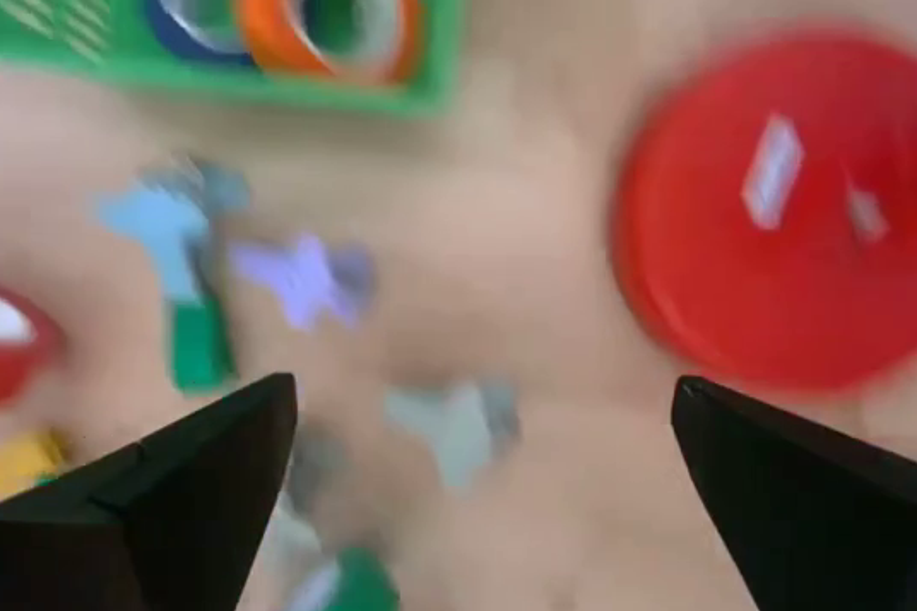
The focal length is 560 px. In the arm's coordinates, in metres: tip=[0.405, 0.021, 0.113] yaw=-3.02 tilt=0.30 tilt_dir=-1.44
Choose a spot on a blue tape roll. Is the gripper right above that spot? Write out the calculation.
Blue tape roll: at (177, 40)
Going straight down, the gripper lands at: (465, 335)
Error right in the image: about -0.107 m
Error up in the image: about 0.110 m
Image right, in the arm's axes = (cos(yaw), sin(yaw)) = (cos(-3.02), sin(-3.02)) = (-0.993, -0.121)
Image up, in the arm's axes = (-sin(yaw), cos(yaw)) = (0.121, -0.993)
Move = error right * image right + error up * image up = -0.107 * (-0.993, -0.121) + 0.110 * (0.121, -0.993) = (0.120, -0.096) m
Target = tip + move = (0.405, 0.021) + (0.120, -0.096) = (0.525, -0.075) m
Distance to move = sqrt(0.120^2 + (-0.096)^2) = 0.154 m
Lined up (within 0.02 m)? 0.154 >= 0.02, so no
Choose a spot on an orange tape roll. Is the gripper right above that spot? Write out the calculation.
Orange tape roll: at (375, 59)
Going straight down, the gripper lands at: (465, 335)
Error right in the image: about -0.031 m
Error up in the image: about 0.092 m
Image right, in the arm's axes = (cos(yaw), sin(yaw)) = (cos(-3.02), sin(-3.02)) = (-0.993, -0.121)
Image up, in the arm's axes = (-sin(yaw), cos(yaw)) = (0.121, -0.993)
Move = error right * image right + error up * image up = -0.031 * (-0.993, -0.121) + 0.092 * (0.121, -0.993) = (0.042, -0.088) m
Target = tip + move = (0.405, 0.021) + (0.042, -0.088) = (0.447, -0.067) m
Distance to move = sqrt(0.042^2 + (-0.088)^2) = 0.098 m
Lined up (within 0.02 m)? 0.098 >= 0.02, so no
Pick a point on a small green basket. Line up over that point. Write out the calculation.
Small green basket: at (82, 36)
Going straight down, the gripper lands at: (465, 335)
Error right in the image: about -0.144 m
Error up in the image: about 0.112 m
Image right, in the arm's axes = (cos(yaw), sin(yaw)) = (cos(-3.02), sin(-3.02)) = (-0.993, -0.121)
Image up, in the arm's axes = (-sin(yaw), cos(yaw)) = (0.121, -0.993)
Move = error right * image right + error up * image up = -0.144 * (-0.993, -0.121) + 0.112 * (0.121, -0.993) = (0.157, -0.094) m
Target = tip + move = (0.405, 0.021) + (0.157, -0.094) = (0.562, -0.073) m
Distance to move = sqrt(0.157^2 + (-0.094)^2) = 0.183 m
Already lined up (within 0.02 m)? 0.183 >= 0.02, so no
